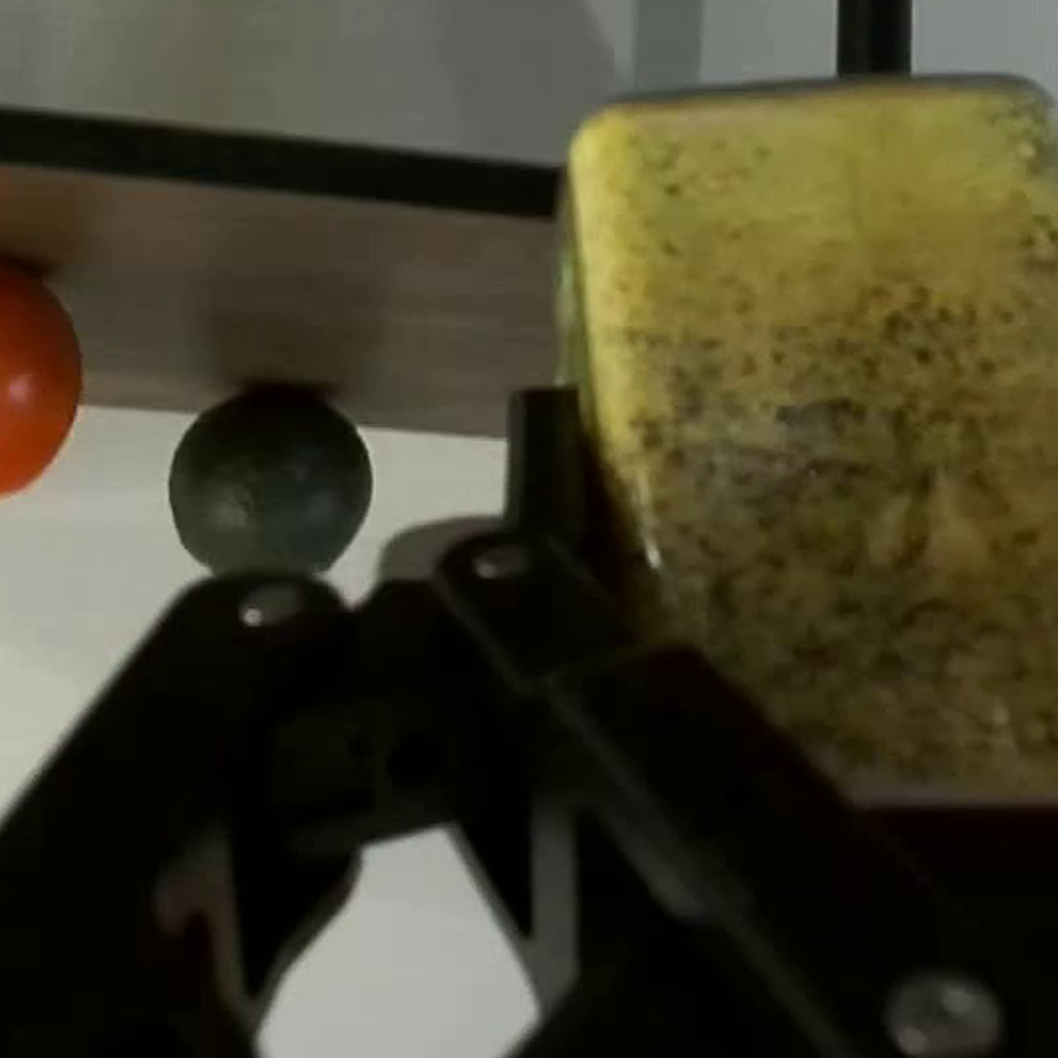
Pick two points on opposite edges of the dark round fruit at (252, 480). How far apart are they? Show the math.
Physical size ≈ 6.6 cm
Opposite edges: (168, 480), (372, 480)
Apparent size = 372 − 168 = 204 px
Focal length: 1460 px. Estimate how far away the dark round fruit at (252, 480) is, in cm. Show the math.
Depth = focal length × physical size ÷ apparent size = 1460 × 6.6 ÷ 204 = 47.2 cm
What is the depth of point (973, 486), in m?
0.14
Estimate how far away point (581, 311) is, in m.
0.15
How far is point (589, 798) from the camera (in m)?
0.10
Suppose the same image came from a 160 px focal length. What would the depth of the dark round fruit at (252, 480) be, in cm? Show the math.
Depth = focal length × physical size ÷ apparent size = 160 × 6.6 ÷ 204 = 5.2 cm
